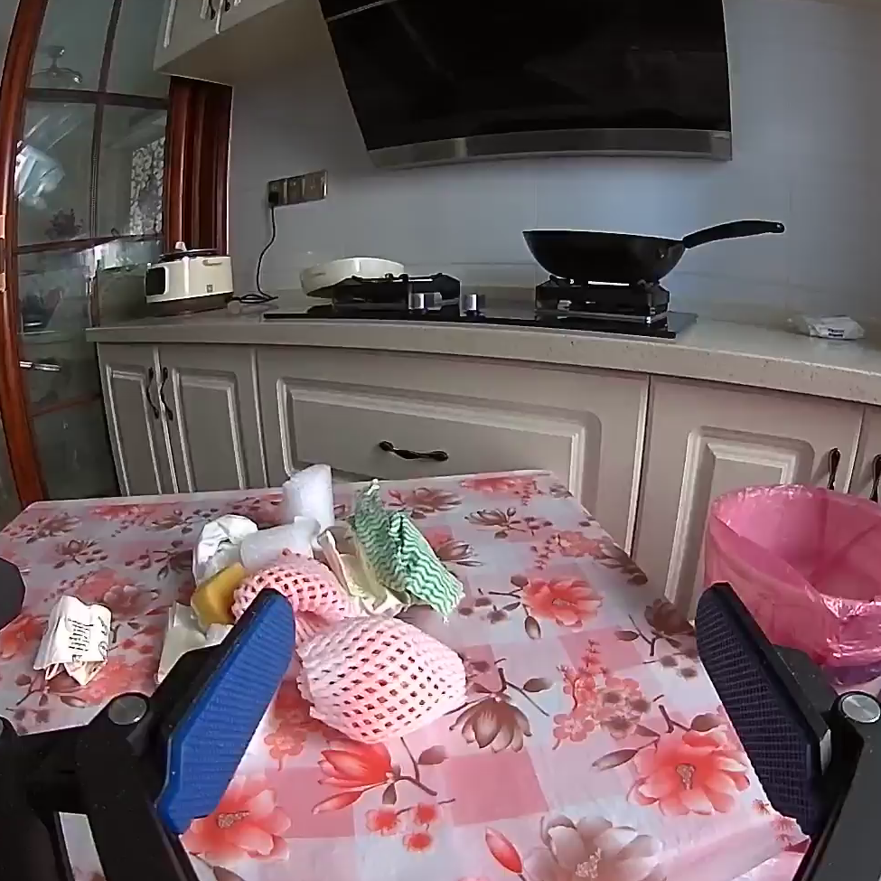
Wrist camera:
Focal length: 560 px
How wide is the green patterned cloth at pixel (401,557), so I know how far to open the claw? 5.0 cm
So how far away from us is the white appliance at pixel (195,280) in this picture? 141.7 cm
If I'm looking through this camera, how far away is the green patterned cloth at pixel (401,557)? 42.9 cm
